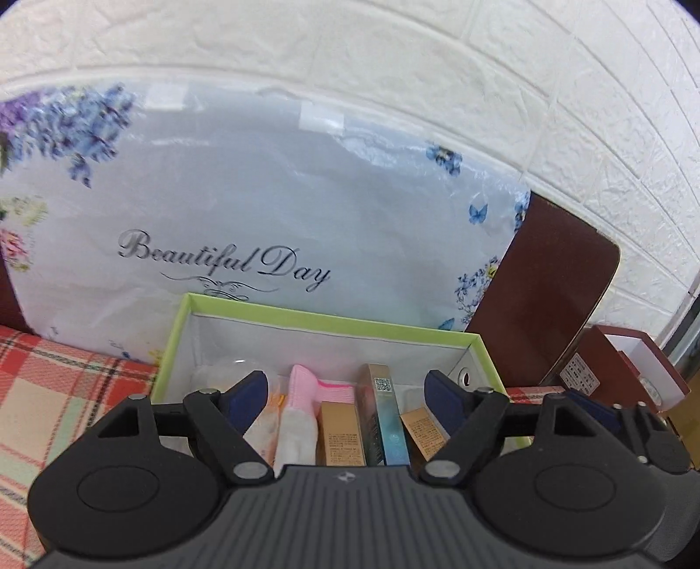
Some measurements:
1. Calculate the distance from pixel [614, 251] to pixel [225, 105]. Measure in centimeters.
43.1 cm
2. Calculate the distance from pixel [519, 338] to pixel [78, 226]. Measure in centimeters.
45.8 cm
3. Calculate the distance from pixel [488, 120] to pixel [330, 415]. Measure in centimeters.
27.8 cm
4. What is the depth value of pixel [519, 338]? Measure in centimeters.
34.5 cm
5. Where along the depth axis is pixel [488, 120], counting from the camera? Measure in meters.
0.217 m
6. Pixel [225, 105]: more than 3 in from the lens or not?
yep
